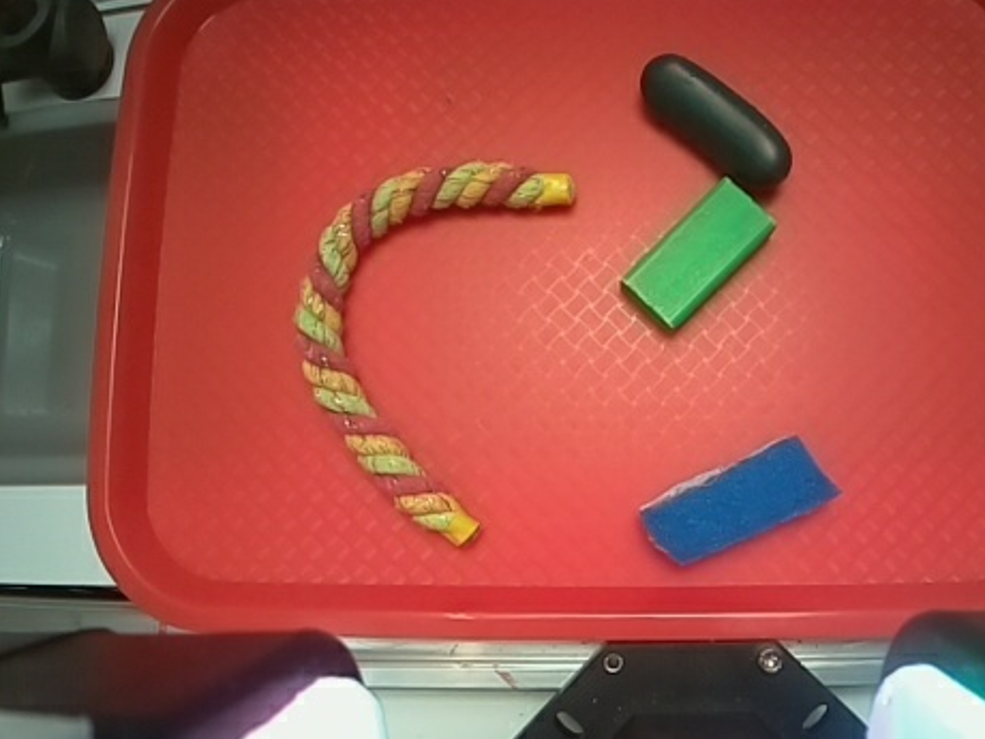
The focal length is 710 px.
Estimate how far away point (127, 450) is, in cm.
28.1
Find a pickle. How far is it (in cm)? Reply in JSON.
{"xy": [718, 123], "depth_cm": 27.7}
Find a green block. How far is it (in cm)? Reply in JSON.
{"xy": [699, 255], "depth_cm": 27.8}
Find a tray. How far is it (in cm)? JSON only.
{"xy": [587, 594], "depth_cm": 27.5}
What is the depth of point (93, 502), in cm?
27.4
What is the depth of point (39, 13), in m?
0.281
